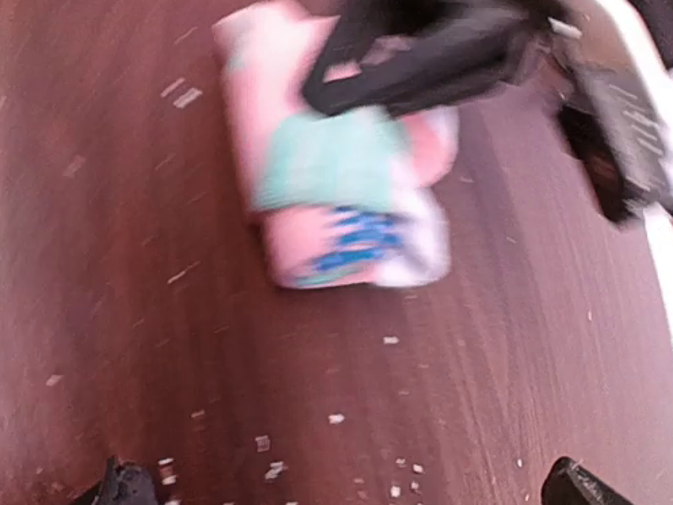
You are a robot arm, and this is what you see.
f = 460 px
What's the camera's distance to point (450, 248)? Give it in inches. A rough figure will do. 9 inches
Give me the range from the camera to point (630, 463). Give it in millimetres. 292 millimetres
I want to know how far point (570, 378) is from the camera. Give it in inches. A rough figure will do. 10 inches
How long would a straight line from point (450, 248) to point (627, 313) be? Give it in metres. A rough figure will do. 0.26 metres
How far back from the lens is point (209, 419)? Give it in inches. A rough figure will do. 5 inches
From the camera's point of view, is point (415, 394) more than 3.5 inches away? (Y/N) Y
